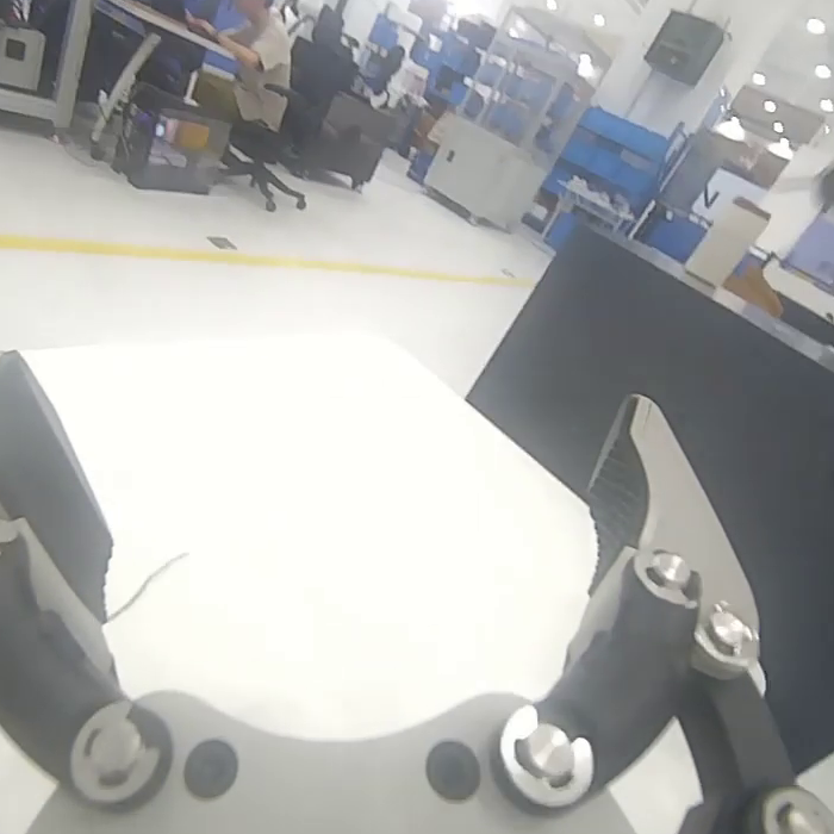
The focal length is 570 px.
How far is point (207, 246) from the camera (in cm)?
257.0
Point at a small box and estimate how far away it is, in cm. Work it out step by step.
Pixel: (13, 45)
Edges: (11, 87), (19, 26)
Size in pixels = sqrt((19 - 11)**2 + (87 - 26)**2) = 62 px
Actual size ~ 27.3 cm
Depth = focal length * actual size / size in pixels = 570 * 27.3 / 62 = 251.0 cm
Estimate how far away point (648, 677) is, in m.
0.07
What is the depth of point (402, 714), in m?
0.35
